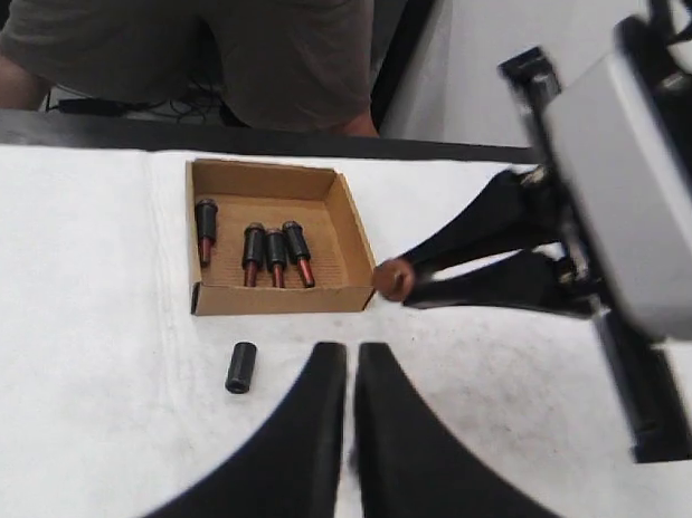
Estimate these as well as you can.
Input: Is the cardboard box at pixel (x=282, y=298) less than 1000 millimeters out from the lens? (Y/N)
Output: Y
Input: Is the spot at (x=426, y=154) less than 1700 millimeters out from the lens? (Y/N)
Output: Y
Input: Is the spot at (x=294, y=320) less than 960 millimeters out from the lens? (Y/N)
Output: Y
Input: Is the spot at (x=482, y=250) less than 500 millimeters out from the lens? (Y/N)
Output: Y
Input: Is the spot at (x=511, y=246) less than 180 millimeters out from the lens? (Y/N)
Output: N
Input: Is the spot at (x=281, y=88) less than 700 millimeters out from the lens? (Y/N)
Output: N
